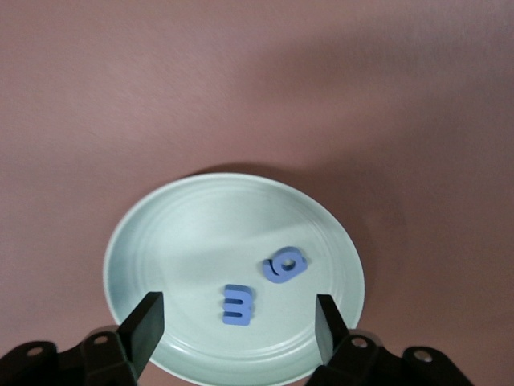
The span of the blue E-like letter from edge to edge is 24 mm.
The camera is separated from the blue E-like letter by 261 mm.
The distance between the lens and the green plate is 249 mm.
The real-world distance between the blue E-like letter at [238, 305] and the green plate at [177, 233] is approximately 80 mm.
